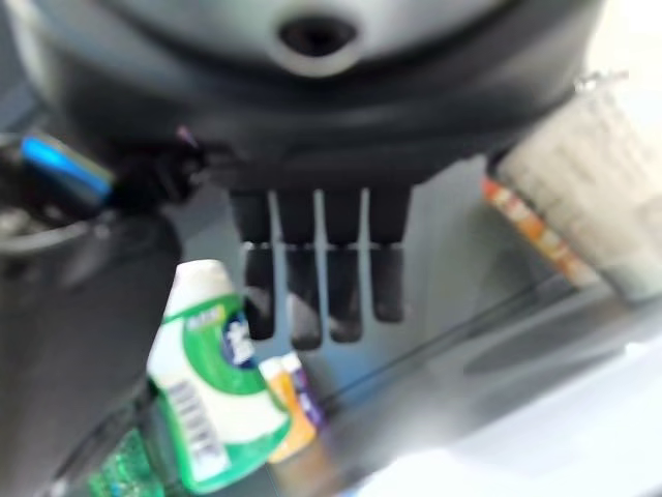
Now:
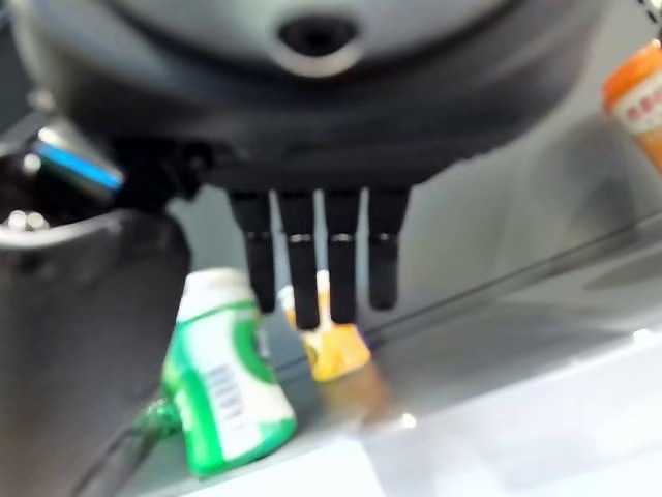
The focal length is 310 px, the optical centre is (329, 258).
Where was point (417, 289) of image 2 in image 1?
[360, 360]
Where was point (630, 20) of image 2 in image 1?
hidden
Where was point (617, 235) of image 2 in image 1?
[519, 299]
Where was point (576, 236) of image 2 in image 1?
[486, 302]
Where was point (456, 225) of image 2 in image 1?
hidden
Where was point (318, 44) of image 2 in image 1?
on the gripper
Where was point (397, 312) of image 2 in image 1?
[344, 383]
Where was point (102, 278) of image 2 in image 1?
on the gripper
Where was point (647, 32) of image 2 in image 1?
hidden
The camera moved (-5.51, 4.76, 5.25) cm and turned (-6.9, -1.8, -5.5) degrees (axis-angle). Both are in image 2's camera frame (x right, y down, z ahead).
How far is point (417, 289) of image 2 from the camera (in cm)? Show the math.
In image 1: (360, 360)
Lens distortion: small
With the camera's turn undone = (360, 360) rotated by (6.9, 1.8, 5.5) degrees = (361, 323)
Disparity in x = 361 - 417 = -56 px
Pixels from centre = 361 - 329 = 32 px
Depth = (focal length * move right - pixels from centre * move ahead) / disparity = (310 * (-5.51) - 32 * 5.25) / (-56) = (-1708.1 - 168) / (-56) = -1876.1 / (-56) = 33.5 cm
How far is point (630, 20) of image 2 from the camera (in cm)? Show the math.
In image 1: hidden, so can't triangulate
Depth by eye ~ 31.5 cm
